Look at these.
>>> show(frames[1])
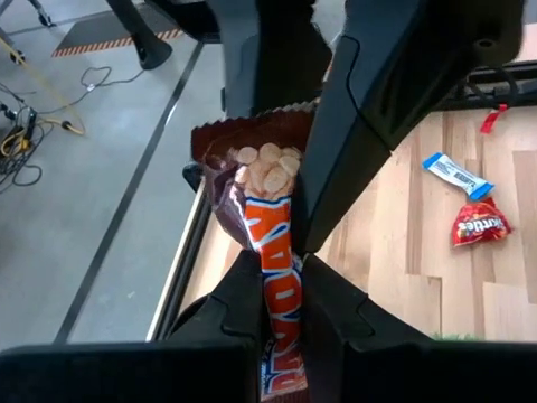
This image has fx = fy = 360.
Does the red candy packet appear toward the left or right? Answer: Right
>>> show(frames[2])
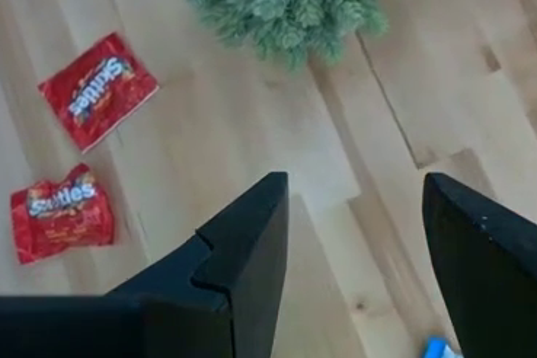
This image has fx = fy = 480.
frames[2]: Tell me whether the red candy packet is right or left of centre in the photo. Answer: Left
